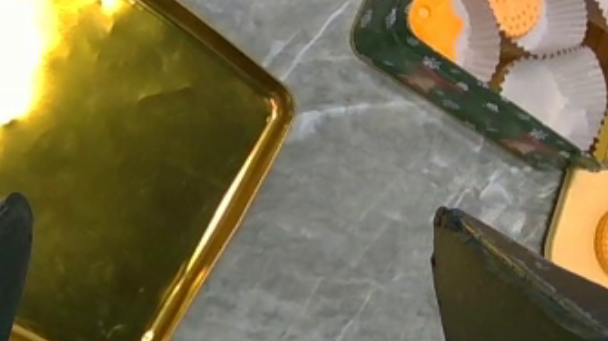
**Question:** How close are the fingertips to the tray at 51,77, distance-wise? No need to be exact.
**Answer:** 22 cm.

